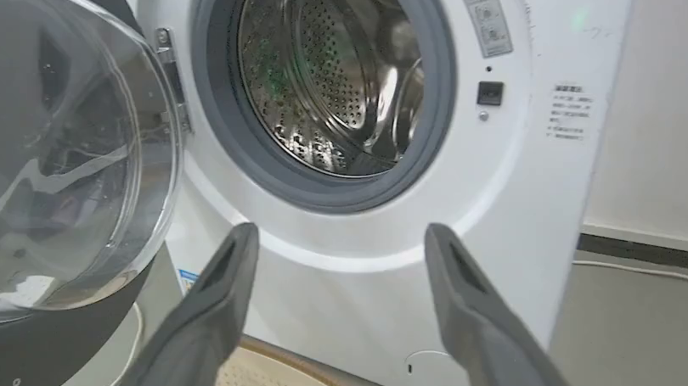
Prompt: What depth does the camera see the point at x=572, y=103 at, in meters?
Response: Somewhere near 0.351 meters.

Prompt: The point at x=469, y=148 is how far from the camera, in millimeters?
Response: 426 millimeters.

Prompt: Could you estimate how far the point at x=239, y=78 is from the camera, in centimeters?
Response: I'd estimate 60.8 centimeters.

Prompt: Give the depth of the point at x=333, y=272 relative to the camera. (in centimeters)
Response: The depth is 56.5 centimeters.

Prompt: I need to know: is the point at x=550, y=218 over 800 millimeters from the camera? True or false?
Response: false

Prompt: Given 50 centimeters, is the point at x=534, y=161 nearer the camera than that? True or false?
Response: true

